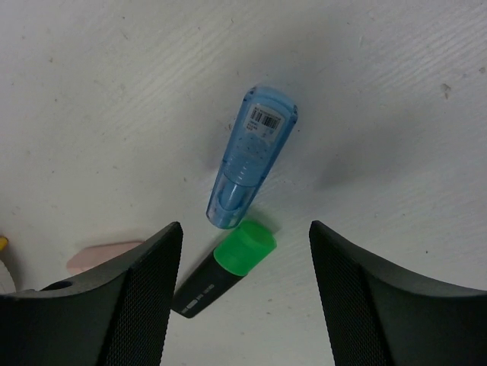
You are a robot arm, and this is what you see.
> From what you can see, is the blue highlighter at (266, 120) narrow enough to fit between fingers opened to 5cm?
yes
> The green highlighter at (251, 242) is the goal: which vertical direction on screen gets the blue highlighter at (266, 120) there?
down
> Is the green highlighter at (251, 242) more than 1cm wide?
yes
